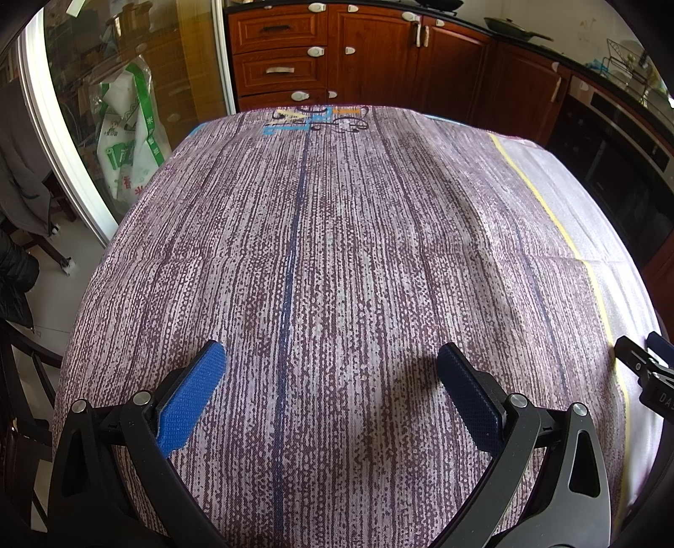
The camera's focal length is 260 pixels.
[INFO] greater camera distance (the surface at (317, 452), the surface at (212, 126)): The surface at (212, 126).
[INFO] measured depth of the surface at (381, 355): 0.114 meters.
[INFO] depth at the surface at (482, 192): 0.179 meters.
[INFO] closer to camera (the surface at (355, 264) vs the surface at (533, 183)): The surface at (355, 264).
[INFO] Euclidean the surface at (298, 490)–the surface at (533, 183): 0.346 meters.
